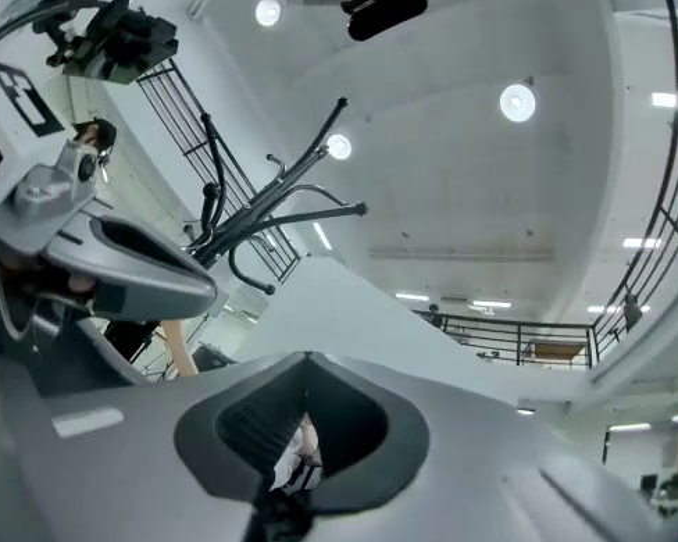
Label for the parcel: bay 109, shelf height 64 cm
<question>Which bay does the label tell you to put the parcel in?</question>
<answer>Bay 109</answer>
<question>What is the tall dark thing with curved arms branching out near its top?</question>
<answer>It is a coat rack.</answer>
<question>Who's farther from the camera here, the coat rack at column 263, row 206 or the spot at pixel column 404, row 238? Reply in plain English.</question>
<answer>Between the coat rack at column 263, row 206 and the spot at pixel column 404, row 238, the one lying at greater depth is the spot at pixel column 404, row 238.</answer>
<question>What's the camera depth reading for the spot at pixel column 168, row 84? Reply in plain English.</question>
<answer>From the look of it, the spot at pixel column 168, row 84 is 216 cm from the camera.</answer>
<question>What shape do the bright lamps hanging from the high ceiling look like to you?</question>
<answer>They look round.</answer>
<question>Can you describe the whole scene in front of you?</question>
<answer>I'm looking up into a large indoor space with a pale high ceiling, bright lights and an upper level edged by dark railings. A dark coat rack with curved hooks stands out against the white walls. Grey gripper parts fill much of the foreground.</answer>
